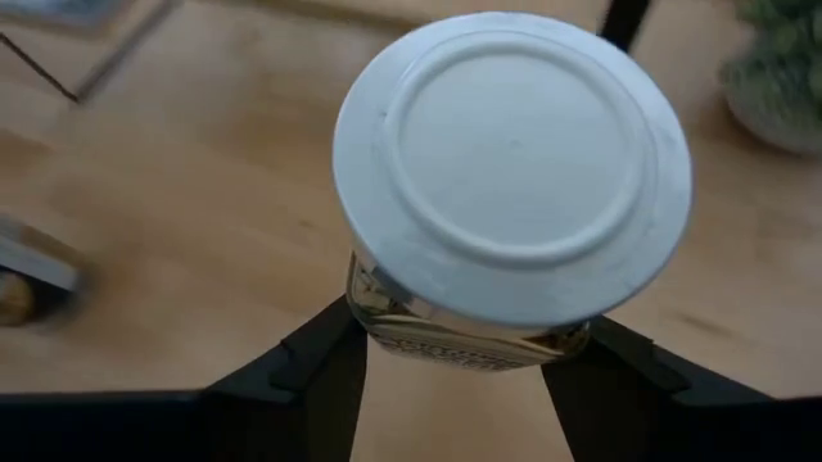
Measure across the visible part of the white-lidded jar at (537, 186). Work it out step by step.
Real span ≈ 4.4 cm
Opposite edges: (344, 208), (690, 169)
Apparent span = √((690 − 344)² + (208 − 169)²) = 348 px
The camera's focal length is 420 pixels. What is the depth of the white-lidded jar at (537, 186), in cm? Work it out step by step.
Depth = focal length × real span ÷ apparent span = 420 × 4.4 ÷ 348 = 5.3 cm
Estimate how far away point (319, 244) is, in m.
0.275
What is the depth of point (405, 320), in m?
0.071
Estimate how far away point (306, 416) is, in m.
0.058
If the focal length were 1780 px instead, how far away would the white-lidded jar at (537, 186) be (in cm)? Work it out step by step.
Depth = focal length × real span ÷ apparent span = 1780 × 4.4 ÷ 348 = 22.5 cm
